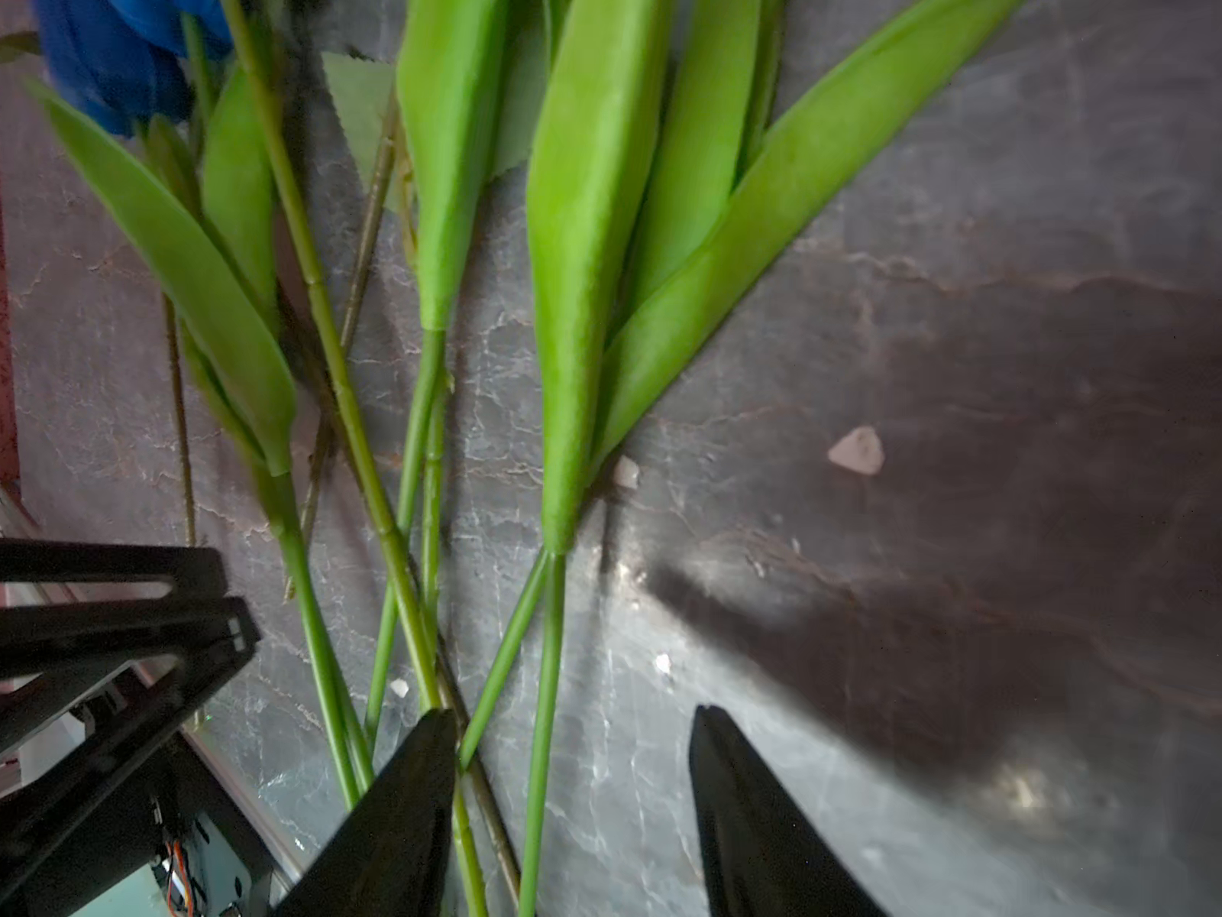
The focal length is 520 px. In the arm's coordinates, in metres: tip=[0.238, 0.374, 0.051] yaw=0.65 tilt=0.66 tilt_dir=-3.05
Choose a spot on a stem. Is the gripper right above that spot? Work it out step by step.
Stem: at (557, 558)
Going straight down, the gripper lands at: (651, 654)
Error right in the picture ≈ -0.017 m
Error up in the picture ≈ 0.024 m
Picture right, in the arm's axes = (cos(yaw), sin(yaw)) = (cos(0.65), sin(0.65)) = (0.796, 0.605)
Picture up, in the arm's axes = (-sin(yaw), cos(yaw)) = (-0.605, 0.796)
Move = error right * picture right + error up * picture up = -0.017 * (0.796, 0.605) + 0.024 * (-0.605, 0.796) = (-0.028, 0.009) m
Target = tip + move = (0.238, 0.374) + (-0.028, 0.009) = (0.210, 0.383) m
Length of the move = sqrt((-0.028)^2 + 0.009^2) = 0.029 m
Lined up (within 0.02 m)? 0.029 >= 0.02, so no
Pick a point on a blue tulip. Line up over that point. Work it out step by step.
Blue tulip: at (120, 78)
Going straight down, the gripper lands at: (651, 654)
Error right in the picture ≈ -0.155 m
Error up in the picture ≈ 0.143 m
Picture right, in the arm's axes = (cos(yaw), sin(yaw)) = (cos(0.65), sin(0.65)) = (0.796, 0.605)
Picture up, in the arm's axes = (-sin(yaw), cos(yaw)) = (-0.605, 0.796)
Move = error right * picture right + error up * picture up = -0.155 * (0.796, 0.605) + 0.143 * (-0.605, 0.796) = (-0.210, 0.020) m
Target = tip + move = (0.238, 0.374) + (-0.210, 0.020) = (0.028, 0.394) m
Length of the move = sqrt((-0.210)^2 + 0.020^2) = 0.211 m
Lined up to begin with (within 0.02 m)? 0.211 >= 0.02, so no
